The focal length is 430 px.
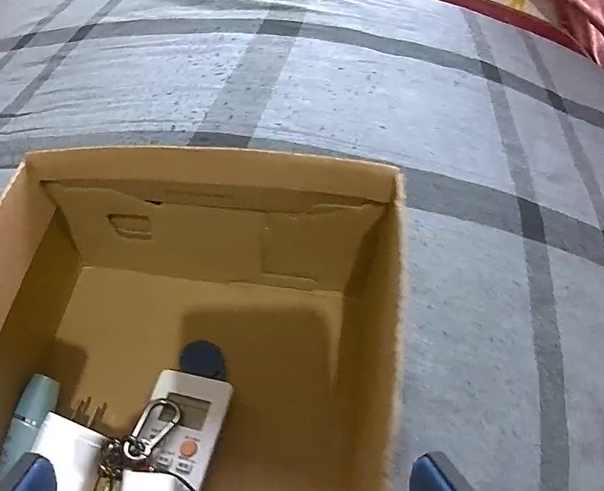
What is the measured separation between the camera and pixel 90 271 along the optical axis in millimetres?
302

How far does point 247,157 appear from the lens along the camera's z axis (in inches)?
8.47

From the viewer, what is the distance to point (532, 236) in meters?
0.369

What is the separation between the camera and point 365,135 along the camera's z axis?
430 millimetres

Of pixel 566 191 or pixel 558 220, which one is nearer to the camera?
pixel 558 220

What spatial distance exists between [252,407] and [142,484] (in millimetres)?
90

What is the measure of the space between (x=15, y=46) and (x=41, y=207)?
559 mm

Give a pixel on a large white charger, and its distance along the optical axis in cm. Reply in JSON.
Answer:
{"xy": [69, 456], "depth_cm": 19.4}

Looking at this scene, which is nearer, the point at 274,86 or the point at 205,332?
the point at 205,332

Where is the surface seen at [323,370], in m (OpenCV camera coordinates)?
(0.014, 0.078, 0.263)

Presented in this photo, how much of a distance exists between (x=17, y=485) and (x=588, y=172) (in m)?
0.600

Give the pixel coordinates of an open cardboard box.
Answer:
(384, 372)

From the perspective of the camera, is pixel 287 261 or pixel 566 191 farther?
pixel 566 191

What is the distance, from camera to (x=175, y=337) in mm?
274

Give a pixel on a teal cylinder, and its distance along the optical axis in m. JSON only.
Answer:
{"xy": [30, 414], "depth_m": 0.210}

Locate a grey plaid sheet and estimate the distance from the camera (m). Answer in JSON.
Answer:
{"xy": [525, 267], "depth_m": 0.345}

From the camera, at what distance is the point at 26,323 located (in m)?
0.225

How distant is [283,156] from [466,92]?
0.410 meters

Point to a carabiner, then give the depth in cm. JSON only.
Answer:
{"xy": [156, 425], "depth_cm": 22.0}

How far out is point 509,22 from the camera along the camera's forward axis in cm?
90.5

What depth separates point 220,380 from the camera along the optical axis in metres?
0.255

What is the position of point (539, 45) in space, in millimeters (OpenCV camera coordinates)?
(458, -399, 671)
